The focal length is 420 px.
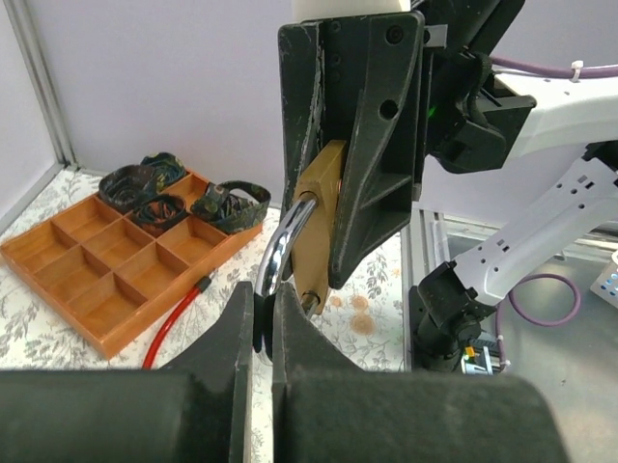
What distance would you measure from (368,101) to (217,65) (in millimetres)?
606

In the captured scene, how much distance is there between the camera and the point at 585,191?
0.456m

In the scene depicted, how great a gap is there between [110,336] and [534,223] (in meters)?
0.541

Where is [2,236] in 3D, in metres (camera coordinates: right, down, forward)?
(-0.541, 0.009, 0.681)

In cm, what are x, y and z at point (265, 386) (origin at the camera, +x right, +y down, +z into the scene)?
(-1.0, 3.3, 8.8)

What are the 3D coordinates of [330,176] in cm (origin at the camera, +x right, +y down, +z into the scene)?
(0.8, -2.3, 17.1)

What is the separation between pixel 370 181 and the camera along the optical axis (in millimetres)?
191

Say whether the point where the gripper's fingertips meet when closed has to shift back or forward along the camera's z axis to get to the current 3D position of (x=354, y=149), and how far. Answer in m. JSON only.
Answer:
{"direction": "forward", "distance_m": 0.034}

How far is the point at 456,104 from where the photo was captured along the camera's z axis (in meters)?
0.289

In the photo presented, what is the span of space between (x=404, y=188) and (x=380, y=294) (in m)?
0.511

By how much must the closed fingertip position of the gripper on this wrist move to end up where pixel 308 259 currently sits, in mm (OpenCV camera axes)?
(15, -8, 25)

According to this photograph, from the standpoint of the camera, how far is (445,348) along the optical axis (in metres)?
0.601

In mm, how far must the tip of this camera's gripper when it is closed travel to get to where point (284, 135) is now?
83

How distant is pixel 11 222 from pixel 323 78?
29.63 inches

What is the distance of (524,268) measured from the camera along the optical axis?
0.506m

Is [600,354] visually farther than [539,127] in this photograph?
Yes

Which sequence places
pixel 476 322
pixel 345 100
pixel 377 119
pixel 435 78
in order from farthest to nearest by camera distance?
pixel 476 322 > pixel 435 78 > pixel 345 100 > pixel 377 119

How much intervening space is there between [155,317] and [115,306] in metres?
0.069

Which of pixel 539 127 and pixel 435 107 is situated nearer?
pixel 435 107

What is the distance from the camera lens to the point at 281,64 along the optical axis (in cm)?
20.1

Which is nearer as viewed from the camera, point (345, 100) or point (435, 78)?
point (345, 100)

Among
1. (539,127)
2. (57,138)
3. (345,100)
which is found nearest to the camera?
(345,100)

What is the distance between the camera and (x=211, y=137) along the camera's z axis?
80.9 centimetres

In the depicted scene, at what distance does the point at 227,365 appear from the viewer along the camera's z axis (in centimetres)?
7.4

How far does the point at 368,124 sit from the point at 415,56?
0.119 ft

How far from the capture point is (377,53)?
18.6 cm

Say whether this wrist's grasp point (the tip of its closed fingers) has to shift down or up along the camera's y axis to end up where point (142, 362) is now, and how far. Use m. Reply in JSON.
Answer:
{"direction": "down", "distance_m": 0.162}
